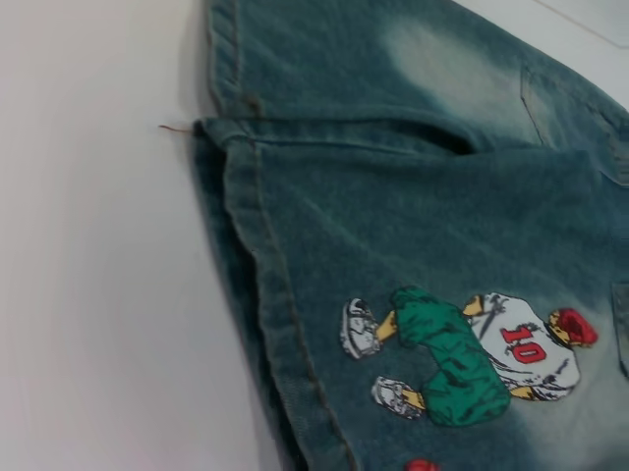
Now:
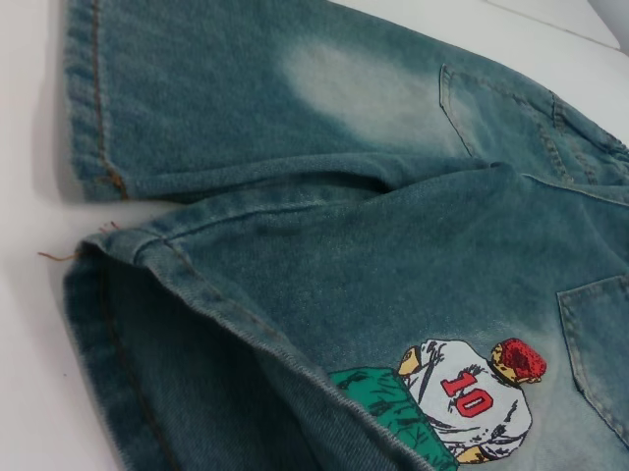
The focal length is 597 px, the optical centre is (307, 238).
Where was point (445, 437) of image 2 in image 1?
[501, 372]
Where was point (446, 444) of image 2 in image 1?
[501, 378]
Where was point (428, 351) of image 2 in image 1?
[491, 302]
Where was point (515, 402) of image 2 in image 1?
[566, 360]
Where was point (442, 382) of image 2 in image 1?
[502, 329]
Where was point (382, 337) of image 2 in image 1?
[453, 280]
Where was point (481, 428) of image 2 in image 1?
[533, 373]
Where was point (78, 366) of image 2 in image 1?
[209, 243]
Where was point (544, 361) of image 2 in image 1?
[596, 333]
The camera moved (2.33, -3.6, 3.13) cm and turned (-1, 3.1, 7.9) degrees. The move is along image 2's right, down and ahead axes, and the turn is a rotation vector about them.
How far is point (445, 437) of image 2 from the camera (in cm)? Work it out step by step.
Match in image 1: (501, 372)
Lens distortion: small
Without the rotation = (501, 372) rotated by (1, -3.1, -7.9) degrees = (481, 334)
Parallax in y = 334 - 437 = -103 px
Pixels from centre = 334 - 238 = 96 px
Depth = (focal length * move down - pixels from centre * move ahead) / parallax = (597 * (-3.6) - 96 * 3.13) / (-103) = (-2149.2 - 300.48) / (-103) = -2449.68 / (-103) = 23.8 cm
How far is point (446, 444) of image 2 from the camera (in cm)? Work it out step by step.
Match in image 1: (501, 378)
Lens distortion: small
Without the rotation = (501, 378) rotated by (1, -3.1, -7.9) degrees = (482, 340)
Parallax in y = 340 - 444 = -104 px
Pixels from centre = 340 - 238 = 102 px
Depth = (focal length * move down - pixels from centre * move ahead) / parallax = (597 * (-3.6) - 102 * 3.13) / (-104) = (-2149.2 - 319.26) / (-104) = -2468.46 / (-104) = 23.7 cm
